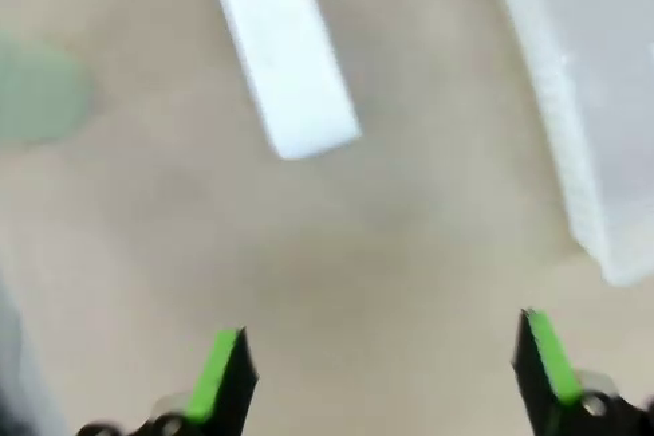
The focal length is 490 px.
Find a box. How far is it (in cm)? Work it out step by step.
Pixel: (283, 42)
Edge pixels: (240, 59), (326, 29)
Span in the image = √((326 − 240)² + (59 − 29)²) = 91 px
True span ≈ 5.1 cm
Distance = focal length × true span / span in the image = 490 × 5.1 / 91 = 27.5 cm
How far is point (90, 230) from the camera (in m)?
0.354
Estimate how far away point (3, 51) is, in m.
0.224
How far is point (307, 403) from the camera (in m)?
0.357
